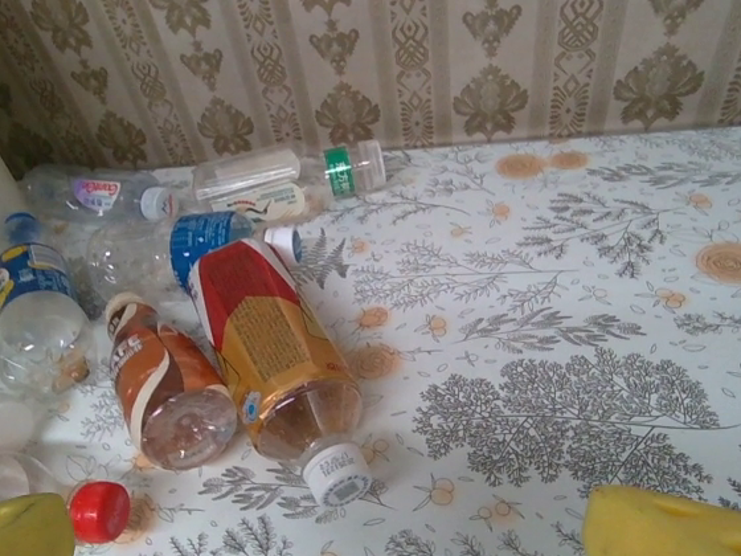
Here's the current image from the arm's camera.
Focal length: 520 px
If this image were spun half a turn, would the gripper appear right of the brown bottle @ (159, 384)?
No

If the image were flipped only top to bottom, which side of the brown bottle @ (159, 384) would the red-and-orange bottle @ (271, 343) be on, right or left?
Right

